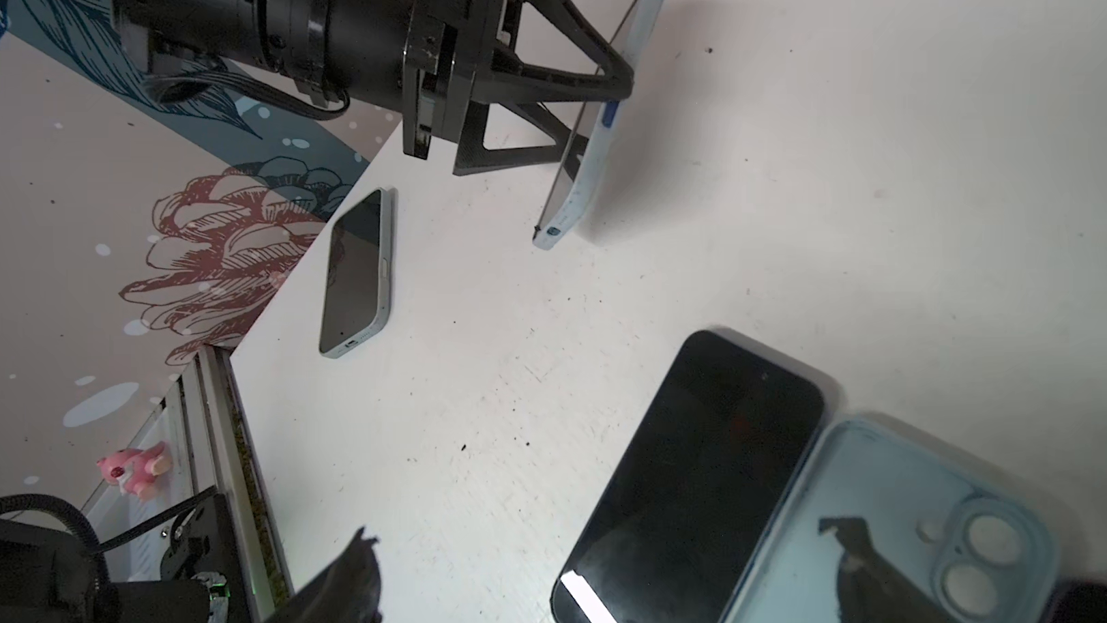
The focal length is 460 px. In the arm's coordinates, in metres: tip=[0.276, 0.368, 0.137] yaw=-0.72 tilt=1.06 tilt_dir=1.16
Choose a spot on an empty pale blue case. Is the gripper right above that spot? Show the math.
Empty pale blue case: pixel (792, 594)
Where the gripper would land: (745, 568)
Error right in the image ≈ 0.014 m
Error up in the image ≈ -0.009 m
Image right, in the arm's axes = (cos(yaw), sin(yaw)) = (cos(-0.72), sin(-0.72)) = (0.752, -0.659)
Image up, in the arm's axes = (-sin(yaw), cos(yaw)) = (0.659, 0.752)
Move = error right × image right + error up × image up = 0.014 × (0.752, -0.659) + (-0.009) × (0.659, 0.752) = (0.005, -0.016) m
Goal = tip + move = (0.276, 0.368) + (0.005, -0.016) = (0.281, 0.352) m
Length of the move = √(0.005² + (-0.016)²) = 0.017 m
Lined up (within 0.02 m)? 0.017 < 0.02, so yes
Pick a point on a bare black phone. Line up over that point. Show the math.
Bare black phone: pixel (694, 478)
Where the gripper would land: (745, 568)
Error right in the image ≈ -0.018 m
Error up in the image ≈ 0.033 m
Image right, in the arm's axes = (cos(yaw), sin(yaw)) = (cos(-0.72), sin(-0.72)) = (0.752, -0.659)
Image up, in the arm's axes = (-sin(yaw), cos(yaw)) = (0.659, 0.752)
Move = error right × image right + error up × image up = -0.018 × (0.752, -0.659) + 0.033 × (0.659, 0.752) = (0.008, 0.037) m
Goal = tip + move = (0.276, 0.368) + (0.008, 0.037) = (0.284, 0.405) m
Length of the move = √(0.008² + 0.037²) = 0.038 m
Lined up to begin with (within 0.02 m)? 0.038 ≥ 0.02, so no
